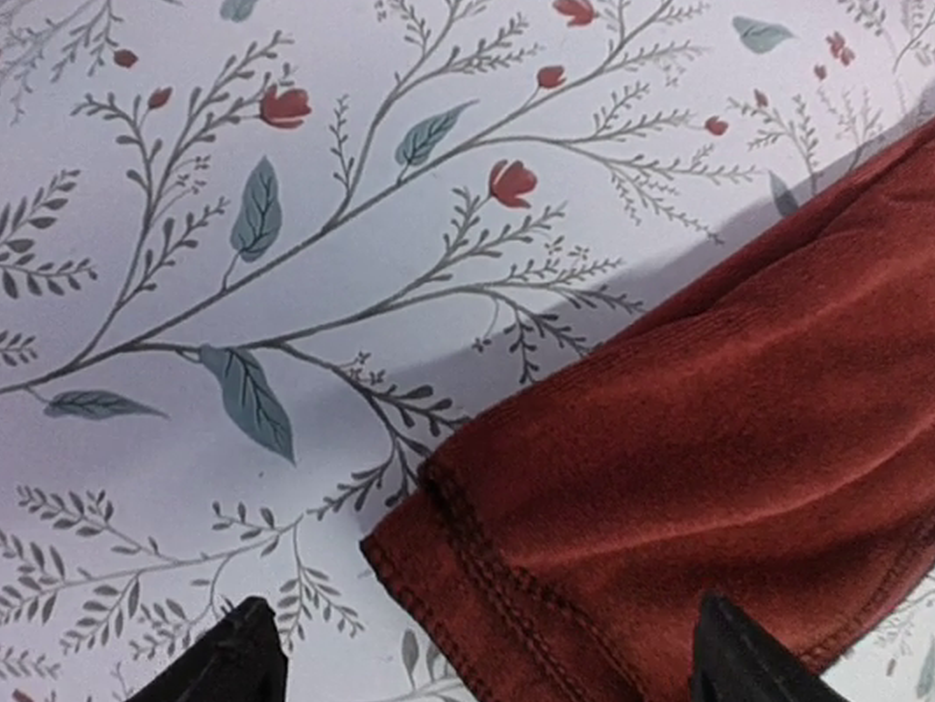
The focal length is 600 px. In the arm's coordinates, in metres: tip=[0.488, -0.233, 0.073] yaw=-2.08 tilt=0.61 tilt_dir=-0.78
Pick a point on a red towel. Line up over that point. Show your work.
Red towel: at (785, 443)
Going straight down, the gripper lands at: (450, 560)
Error right in the image ≈ 0.103 m
Error up in the image ≈ 0.027 m
Image right, in the arm's axes = (cos(yaw), sin(yaw)) = (cos(-2.08), sin(-2.08)) = (-0.487, -0.873)
Image up, in the arm's axes = (-sin(yaw), cos(yaw)) = (0.873, -0.487)
Move = error right * image right + error up * image up = 0.103 * (-0.487, -0.873) + 0.027 * (0.873, -0.487) = (-0.027, -0.103) m
New position = tip + move = (0.488, -0.233) + (-0.027, -0.103) = (0.461, -0.336) m
Length of the move = sqrt((-0.027)^2 + (-0.103)^2) = 0.106 m
Lined up before the move (within 0.02 m)? 0.106 >= 0.02, so no
